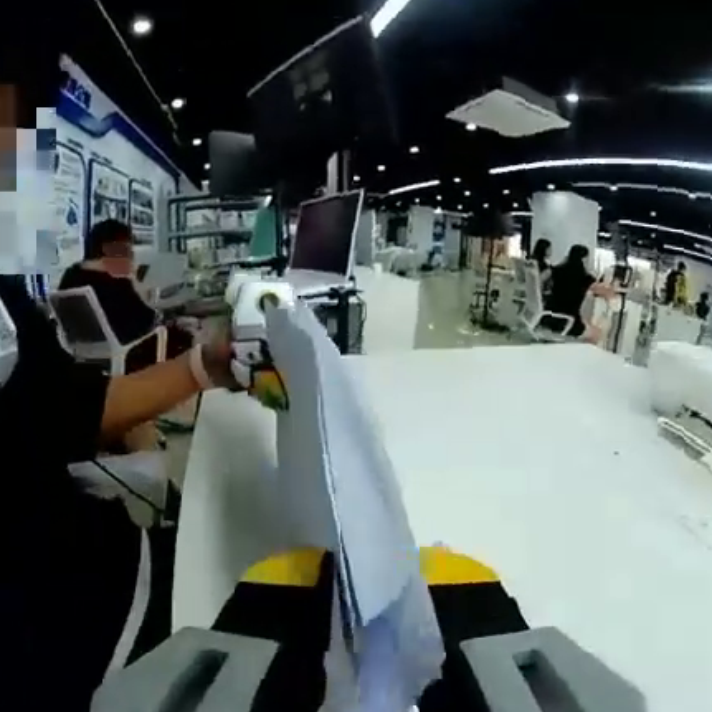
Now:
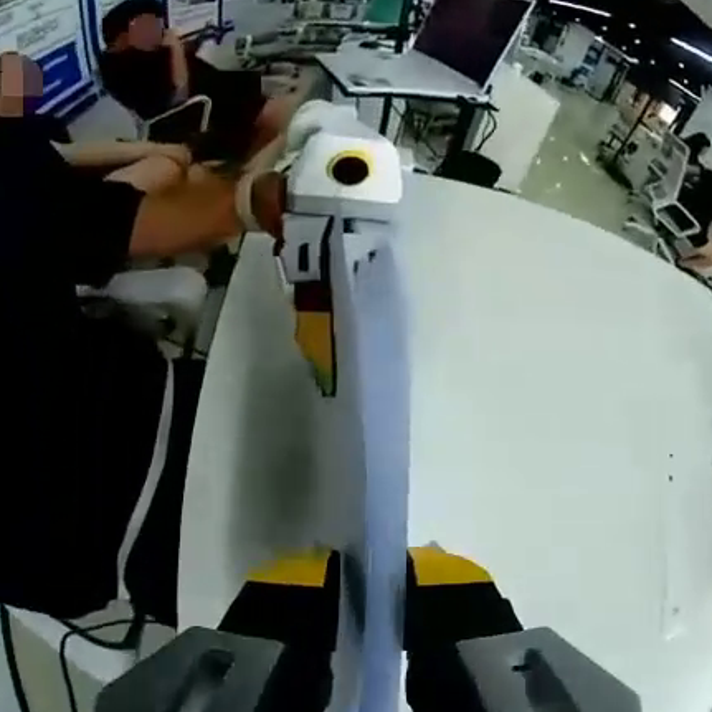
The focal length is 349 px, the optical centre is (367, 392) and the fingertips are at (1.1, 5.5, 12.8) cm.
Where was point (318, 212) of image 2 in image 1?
[252, 337]
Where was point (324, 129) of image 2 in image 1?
[249, 281]
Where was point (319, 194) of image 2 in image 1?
[252, 322]
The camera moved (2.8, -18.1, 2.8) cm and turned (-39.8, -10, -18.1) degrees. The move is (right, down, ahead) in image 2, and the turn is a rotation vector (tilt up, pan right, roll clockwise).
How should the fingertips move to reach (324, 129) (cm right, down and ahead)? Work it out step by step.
In image 1: (249, 281)
Lens distortion: too large to triangulate
Depth ≈ 17.3 cm
Right of the camera ≈ -2.7 cm
Down from the camera ≈ -16.6 cm
Offset = (right, down, depth) − fingertips = (-2.7, -16.6, 17.3) − (1.1, 5.5, 12.8) = (-3.8, -22.1, 4.5) cm
Is that point where the fingertips would close? no
